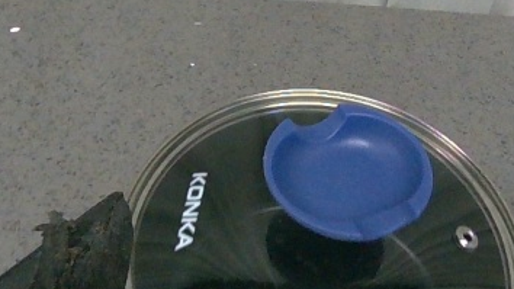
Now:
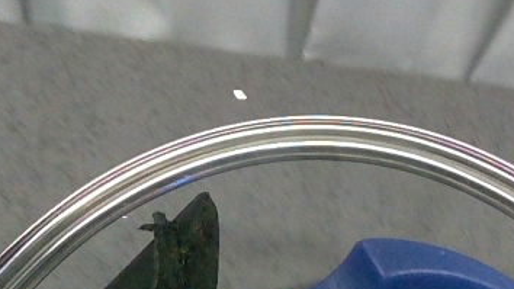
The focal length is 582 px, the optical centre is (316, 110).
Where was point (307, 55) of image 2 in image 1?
out of view
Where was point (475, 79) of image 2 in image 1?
[390, 3]
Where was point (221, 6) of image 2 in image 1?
out of view
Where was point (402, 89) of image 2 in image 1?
[330, 14]
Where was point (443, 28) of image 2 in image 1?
out of view
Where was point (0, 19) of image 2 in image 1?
out of view
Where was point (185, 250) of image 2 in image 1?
on the gripper
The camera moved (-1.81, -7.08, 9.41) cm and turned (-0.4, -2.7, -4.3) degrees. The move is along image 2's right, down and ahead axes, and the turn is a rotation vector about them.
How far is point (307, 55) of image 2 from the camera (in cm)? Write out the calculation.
Match in image 1: out of view, so can't triangulate
Depth ≈ 41.2 cm
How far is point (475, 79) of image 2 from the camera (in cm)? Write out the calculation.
Match in image 1: (390, 3)
Lens distortion: small
Without the rotation = (390, 3) rotated by (0.4, 2.7, 4.3) degrees = (426, 5)
Disparity in y = 5 - 79 = -74 px
Pixels from centre = 5 - 110 = -105 px
Depth = (focal length · move down - pixels from centre · move ahead) / disparity = (582 · (-7.08) - (-105) · 9.41) / (-74) = (-4120.56 - (-988.05)) / (-74) = -3132.51 / (-74) = 42.3 cm
